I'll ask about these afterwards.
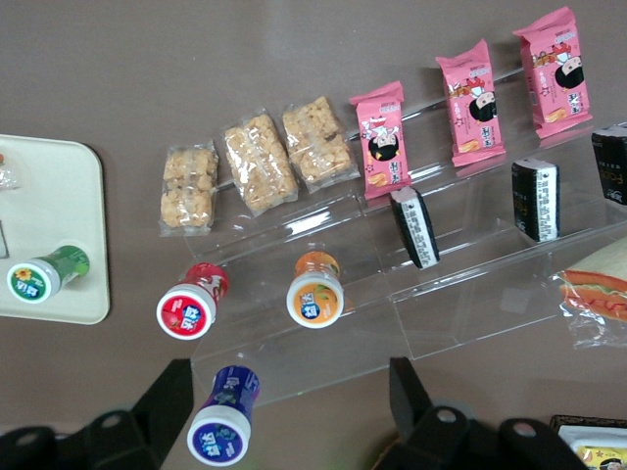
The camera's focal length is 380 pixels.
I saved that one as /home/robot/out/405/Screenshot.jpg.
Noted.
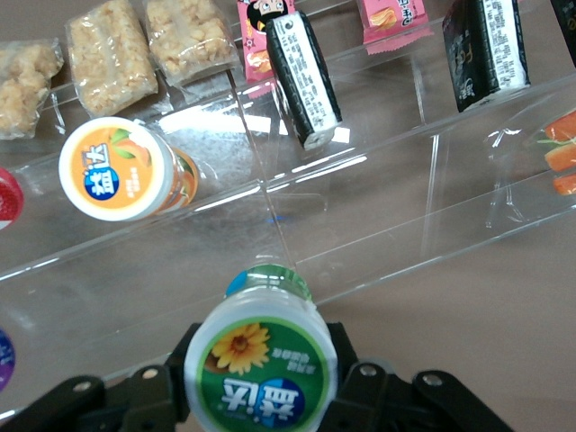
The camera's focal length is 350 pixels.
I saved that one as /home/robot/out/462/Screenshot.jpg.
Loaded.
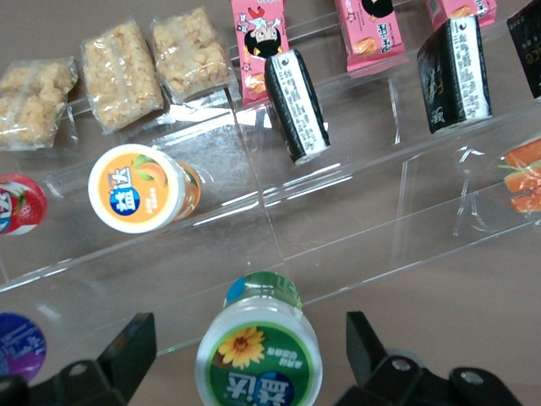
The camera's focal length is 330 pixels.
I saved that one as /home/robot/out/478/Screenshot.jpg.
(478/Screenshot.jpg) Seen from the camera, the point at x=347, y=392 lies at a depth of 7.8 centimeters.
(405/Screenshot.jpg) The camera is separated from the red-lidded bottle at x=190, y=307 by 36.7 centimeters.
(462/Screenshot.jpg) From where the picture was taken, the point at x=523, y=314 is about 35.7 centimeters away.
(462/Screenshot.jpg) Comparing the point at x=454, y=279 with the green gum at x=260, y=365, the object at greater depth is the point at x=454, y=279.
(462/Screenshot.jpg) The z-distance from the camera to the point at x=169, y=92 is 33.5 centimeters.
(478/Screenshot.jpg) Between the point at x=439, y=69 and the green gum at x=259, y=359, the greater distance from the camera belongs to the point at x=439, y=69.
